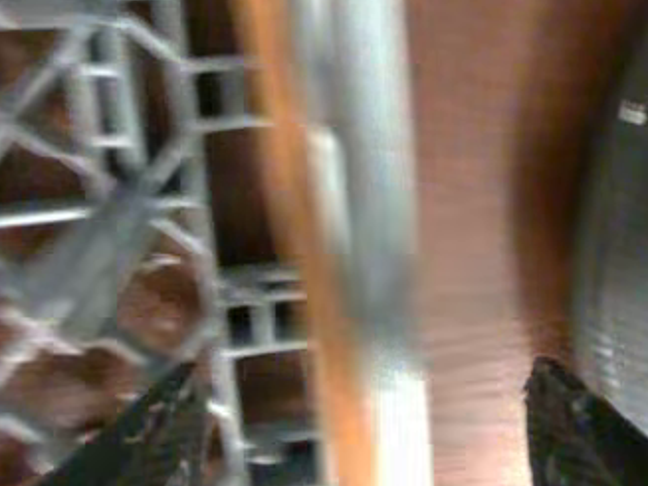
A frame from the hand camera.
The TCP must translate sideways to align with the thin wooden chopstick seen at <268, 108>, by 2.8 cm left.
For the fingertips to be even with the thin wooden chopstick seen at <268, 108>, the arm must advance 9.6 cm.
